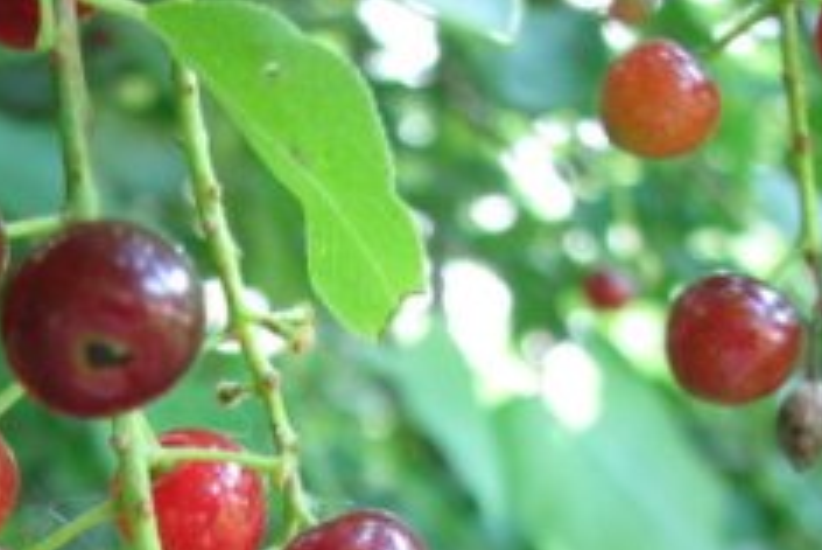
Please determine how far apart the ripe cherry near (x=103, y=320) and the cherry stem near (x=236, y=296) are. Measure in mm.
13 millimeters.
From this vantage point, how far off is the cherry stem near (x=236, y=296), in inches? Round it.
5 inches.
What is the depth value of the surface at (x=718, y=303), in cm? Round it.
17 centimeters.
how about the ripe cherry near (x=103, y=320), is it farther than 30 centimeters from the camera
No.
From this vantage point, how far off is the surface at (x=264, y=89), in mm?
136 millimeters.
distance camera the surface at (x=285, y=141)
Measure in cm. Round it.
14 centimeters.
